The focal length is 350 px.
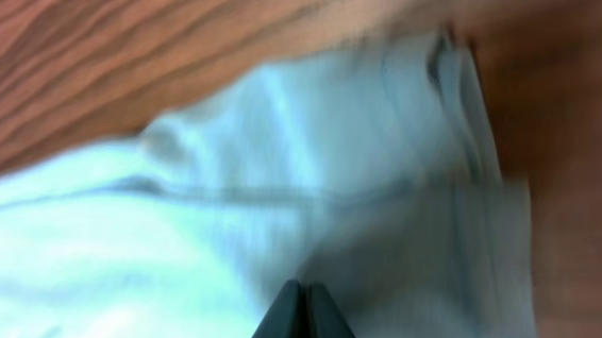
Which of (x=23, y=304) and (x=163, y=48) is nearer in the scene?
(x=163, y=48)

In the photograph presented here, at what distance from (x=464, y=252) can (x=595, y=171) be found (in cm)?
3.5

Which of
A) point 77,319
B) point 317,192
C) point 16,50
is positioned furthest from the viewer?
point 77,319

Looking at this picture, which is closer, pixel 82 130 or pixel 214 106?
pixel 214 106

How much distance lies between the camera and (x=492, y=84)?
8.1 cm

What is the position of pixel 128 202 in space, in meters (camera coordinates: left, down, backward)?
(0.064, 0.012, -0.128)

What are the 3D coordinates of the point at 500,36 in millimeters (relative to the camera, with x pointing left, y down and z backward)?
(-45, -30, -77)

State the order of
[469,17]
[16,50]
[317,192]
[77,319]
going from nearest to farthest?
[469,17], [317,192], [16,50], [77,319]

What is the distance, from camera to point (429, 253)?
0.096 metres

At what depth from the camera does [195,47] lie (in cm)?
10.4

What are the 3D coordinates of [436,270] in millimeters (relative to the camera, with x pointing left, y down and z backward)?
(-38, 29, -96)

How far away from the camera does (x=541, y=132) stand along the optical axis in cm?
8.0

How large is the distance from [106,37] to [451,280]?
5.17 inches

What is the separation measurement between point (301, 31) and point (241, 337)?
0.364 ft

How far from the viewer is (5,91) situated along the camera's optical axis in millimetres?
139

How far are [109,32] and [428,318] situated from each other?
135 mm

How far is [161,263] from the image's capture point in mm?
133

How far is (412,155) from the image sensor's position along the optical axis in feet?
0.297

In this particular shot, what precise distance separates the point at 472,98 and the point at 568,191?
0.107 ft

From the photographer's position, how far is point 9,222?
0.158 m

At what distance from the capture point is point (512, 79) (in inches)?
3.11

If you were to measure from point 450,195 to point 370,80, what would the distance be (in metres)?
0.037

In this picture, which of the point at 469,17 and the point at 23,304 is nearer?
the point at 469,17
